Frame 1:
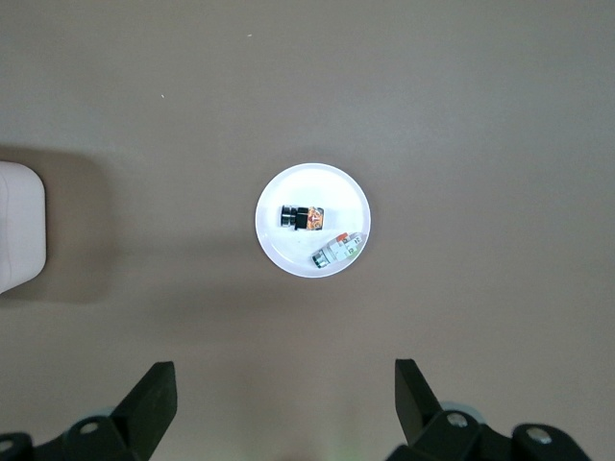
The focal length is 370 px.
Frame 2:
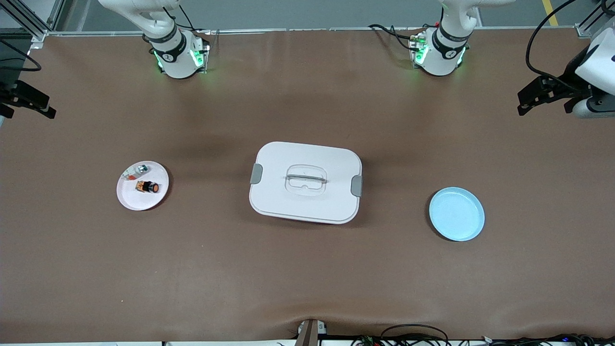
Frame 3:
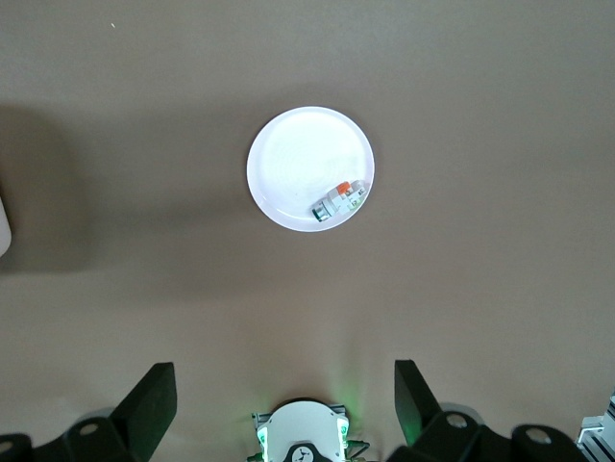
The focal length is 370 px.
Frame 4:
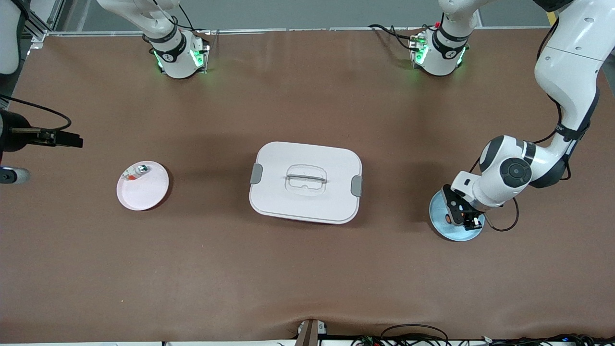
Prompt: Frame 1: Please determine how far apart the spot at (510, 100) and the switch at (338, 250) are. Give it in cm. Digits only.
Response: 35.6

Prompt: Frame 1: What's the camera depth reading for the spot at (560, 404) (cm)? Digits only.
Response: 64.6

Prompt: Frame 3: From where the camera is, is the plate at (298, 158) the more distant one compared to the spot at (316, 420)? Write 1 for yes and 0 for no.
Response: 0

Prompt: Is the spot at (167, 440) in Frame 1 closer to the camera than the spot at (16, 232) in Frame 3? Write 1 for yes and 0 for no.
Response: 0

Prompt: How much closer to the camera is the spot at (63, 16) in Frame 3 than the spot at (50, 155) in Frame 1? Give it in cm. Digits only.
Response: 15.3

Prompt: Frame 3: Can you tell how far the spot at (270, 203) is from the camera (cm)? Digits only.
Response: 56.3

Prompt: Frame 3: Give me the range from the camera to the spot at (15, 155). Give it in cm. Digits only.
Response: 51.4

